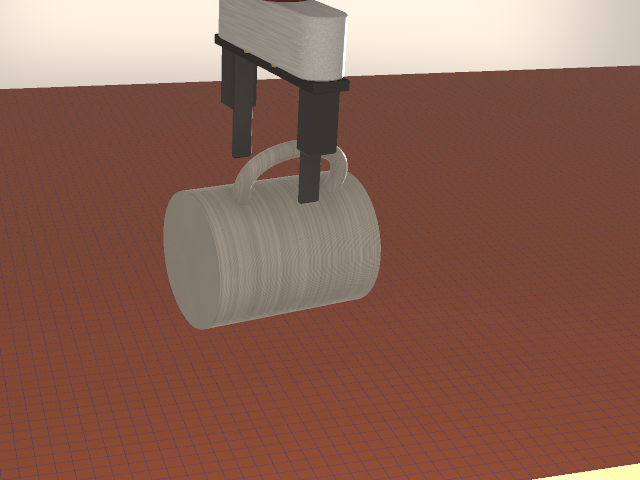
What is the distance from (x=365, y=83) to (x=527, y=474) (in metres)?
3.08

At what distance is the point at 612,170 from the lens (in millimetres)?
4228

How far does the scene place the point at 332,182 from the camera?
2.283 ft

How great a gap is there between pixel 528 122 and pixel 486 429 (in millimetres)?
2439

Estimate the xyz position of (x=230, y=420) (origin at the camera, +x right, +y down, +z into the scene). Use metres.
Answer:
(-0.189, 0.381, 2.522)

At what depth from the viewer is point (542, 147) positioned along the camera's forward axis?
4451 millimetres

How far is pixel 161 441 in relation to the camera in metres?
2.43

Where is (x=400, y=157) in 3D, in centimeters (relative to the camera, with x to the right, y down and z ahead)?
(28.8, -29.5, 426.4)

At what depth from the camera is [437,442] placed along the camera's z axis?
8.120ft

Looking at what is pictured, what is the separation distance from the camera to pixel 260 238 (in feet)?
2.18

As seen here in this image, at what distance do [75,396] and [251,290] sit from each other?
2.01 m

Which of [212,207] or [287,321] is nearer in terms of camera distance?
[212,207]

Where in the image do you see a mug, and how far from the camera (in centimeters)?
(270,243), 66.7 centimeters

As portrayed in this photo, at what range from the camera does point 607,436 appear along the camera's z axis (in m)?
2.53

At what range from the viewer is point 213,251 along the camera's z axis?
656 mm

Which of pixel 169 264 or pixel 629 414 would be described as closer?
pixel 169 264

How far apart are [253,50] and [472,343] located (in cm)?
230.9

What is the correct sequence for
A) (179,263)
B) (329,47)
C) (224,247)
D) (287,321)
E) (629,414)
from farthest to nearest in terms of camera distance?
(287,321) > (629,414) > (179,263) > (224,247) > (329,47)
